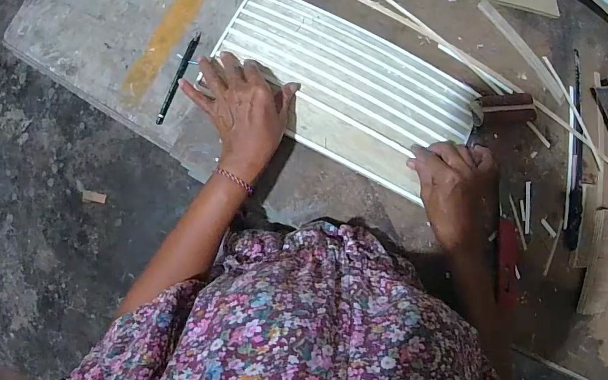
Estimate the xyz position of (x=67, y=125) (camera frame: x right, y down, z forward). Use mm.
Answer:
(-975, -256, 1328)

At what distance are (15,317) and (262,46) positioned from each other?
1.772m

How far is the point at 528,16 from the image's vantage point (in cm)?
47.1

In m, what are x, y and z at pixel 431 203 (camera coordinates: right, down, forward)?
(0.139, 0.016, 0.396)

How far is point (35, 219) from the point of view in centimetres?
132.0

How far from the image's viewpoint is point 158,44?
1.631 feet

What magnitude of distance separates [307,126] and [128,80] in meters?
0.277

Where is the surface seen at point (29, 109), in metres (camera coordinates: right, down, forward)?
(-1.207, -0.341, 1.319)

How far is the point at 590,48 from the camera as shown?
1.591 ft

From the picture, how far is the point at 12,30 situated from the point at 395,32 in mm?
653

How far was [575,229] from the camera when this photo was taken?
0.456 metres

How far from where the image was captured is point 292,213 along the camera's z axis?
1.483ft

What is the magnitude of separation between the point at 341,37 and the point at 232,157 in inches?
8.41

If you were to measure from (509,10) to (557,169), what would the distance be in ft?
0.815

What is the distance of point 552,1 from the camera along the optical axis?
0.472 metres

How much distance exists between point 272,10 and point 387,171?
0.249m

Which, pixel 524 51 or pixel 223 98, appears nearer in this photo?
pixel 223 98

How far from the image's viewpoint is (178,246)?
0.358m

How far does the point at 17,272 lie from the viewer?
1334mm
